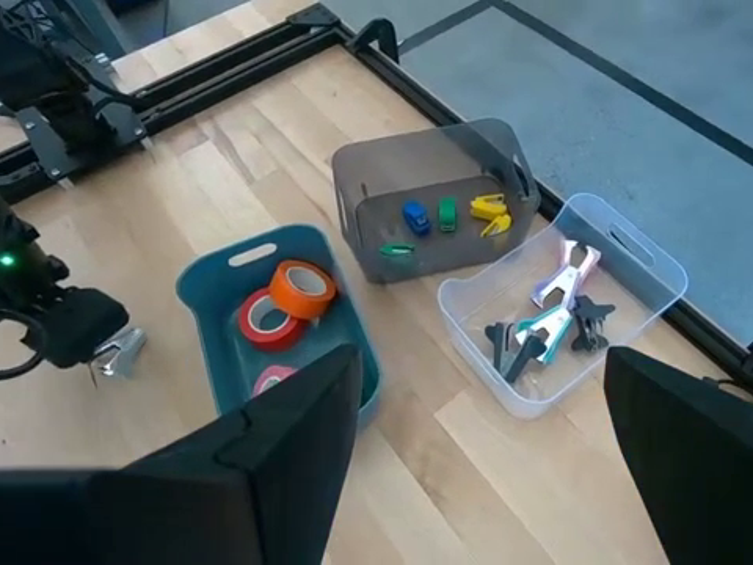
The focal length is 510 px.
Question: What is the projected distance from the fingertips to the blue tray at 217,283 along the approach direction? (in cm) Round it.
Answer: 37

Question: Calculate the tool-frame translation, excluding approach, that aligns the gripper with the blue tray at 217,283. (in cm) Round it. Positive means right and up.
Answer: -23, -12

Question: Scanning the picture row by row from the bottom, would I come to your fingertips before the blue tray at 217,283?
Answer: yes

